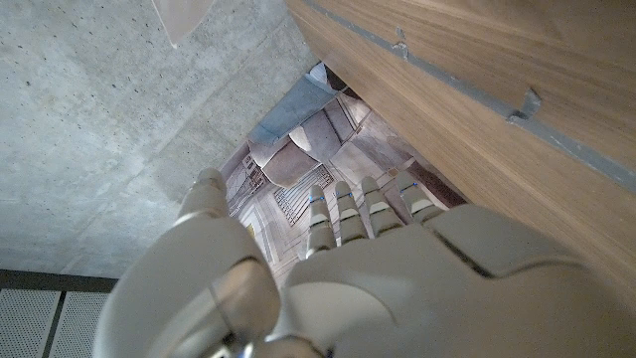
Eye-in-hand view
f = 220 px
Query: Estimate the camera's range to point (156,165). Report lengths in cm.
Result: Roughly 92.6 cm
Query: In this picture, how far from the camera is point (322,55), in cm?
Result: Roughly 75.3 cm
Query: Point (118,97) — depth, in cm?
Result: Roughly 73.3 cm
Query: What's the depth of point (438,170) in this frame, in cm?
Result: Roughly 47.3 cm
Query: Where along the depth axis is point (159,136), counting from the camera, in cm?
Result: Roughly 85.6 cm
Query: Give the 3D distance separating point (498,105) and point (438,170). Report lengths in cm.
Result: Roughly 27.5 cm
